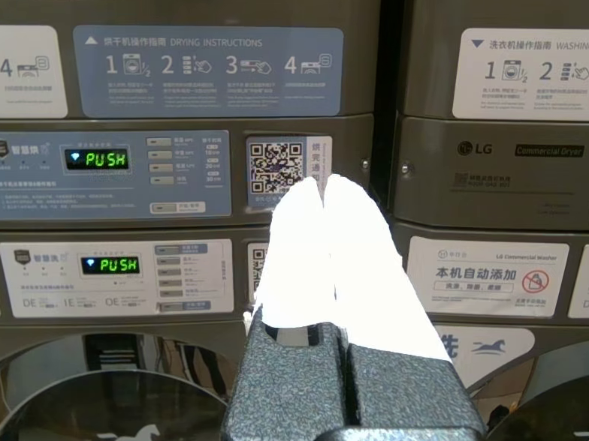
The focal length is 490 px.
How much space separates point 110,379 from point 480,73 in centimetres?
62.3

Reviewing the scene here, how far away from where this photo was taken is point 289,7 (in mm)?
514

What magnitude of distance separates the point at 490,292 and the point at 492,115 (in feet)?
0.751

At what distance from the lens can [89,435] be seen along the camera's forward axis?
0.724 m

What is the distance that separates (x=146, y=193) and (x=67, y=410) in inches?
14.52

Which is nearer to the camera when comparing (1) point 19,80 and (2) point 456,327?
(1) point 19,80

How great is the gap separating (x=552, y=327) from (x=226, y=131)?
19.46 inches

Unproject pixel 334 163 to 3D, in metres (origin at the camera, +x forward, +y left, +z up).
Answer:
(0.587, -0.048, 0.069)

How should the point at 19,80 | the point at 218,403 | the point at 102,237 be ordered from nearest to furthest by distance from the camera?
the point at 19,80, the point at 102,237, the point at 218,403

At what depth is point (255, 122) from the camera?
55.6 cm

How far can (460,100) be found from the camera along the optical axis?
54.5cm

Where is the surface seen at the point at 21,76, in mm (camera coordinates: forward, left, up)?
(512, 292, 155)

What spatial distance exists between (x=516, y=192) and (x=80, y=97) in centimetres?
50.9

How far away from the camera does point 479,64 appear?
20.86 inches

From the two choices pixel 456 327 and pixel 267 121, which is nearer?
pixel 267 121

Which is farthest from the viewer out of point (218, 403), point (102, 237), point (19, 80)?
point (218, 403)

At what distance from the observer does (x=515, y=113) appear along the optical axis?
547mm

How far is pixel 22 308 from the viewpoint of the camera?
2.029 ft

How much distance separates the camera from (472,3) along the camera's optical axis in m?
0.508

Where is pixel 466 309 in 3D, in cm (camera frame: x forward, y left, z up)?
(64.6, -22.3, -11.5)

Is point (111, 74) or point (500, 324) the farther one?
point (500, 324)

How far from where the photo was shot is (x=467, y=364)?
676 mm

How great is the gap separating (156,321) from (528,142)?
1.653 feet
